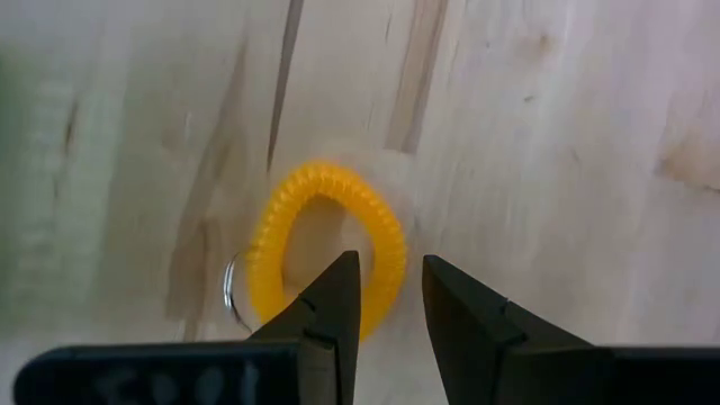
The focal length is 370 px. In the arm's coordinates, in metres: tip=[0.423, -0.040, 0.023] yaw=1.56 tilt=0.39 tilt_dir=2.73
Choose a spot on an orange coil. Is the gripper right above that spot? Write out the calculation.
Orange coil: at (390, 253)
Going straight down, the gripper lands at: (392, 266)
Offset right in the image: about -0.001 m
Offset up in the image: about 0.004 m
Image right, in the arm's axes = (cos(yaw), sin(yaw)) = (cos(1.56), sin(1.56)) = (0.011, 1.000)
Image up, in the arm's axes = (-sin(yaw), cos(yaw)) = (-1.000, 0.011)
Move = offset right * image right + offset up * image up = -0.001 * (0.011, 1.000) + 0.004 * (-1.000, 0.011) = (-0.004, -0.001) m
Goal = tip + move = (0.423, -0.040) + (-0.004, -0.001) = (0.419, -0.041) m
Distance to move = sqrt((-0.004)^2 + (-0.001)^2) = 0.004 m
Lined up (within 0.02 m)? 0.004 < 0.02, so yes
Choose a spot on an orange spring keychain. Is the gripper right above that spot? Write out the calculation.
Orange spring keychain: at (326, 174)
Going straight down, the gripper lands at: (392, 266)
Offset right in the image: about -0.021 m
Offset up in the image: about 0.028 m
Image right, in the arm's axes = (cos(yaw), sin(yaw)) = (cos(1.56), sin(1.56)) = (0.011, 1.000)
Image up, in the arm's axes = (-sin(yaw), cos(yaw)) = (-1.000, 0.011)
Move = offset right * image right + offset up * image up = -0.021 * (0.011, 1.000) + 0.028 * (-1.000, 0.011) = (-0.028, -0.021) m
Goal = tip + move = (0.423, -0.040) + (-0.028, -0.021) = (0.395, -0.061) m
Distance to move = sqrt((-0.028)^2 + (-0.021)^2) = 0.035 m
Lined up (within 0.02 m)? 0.035 >= 0.02, so no
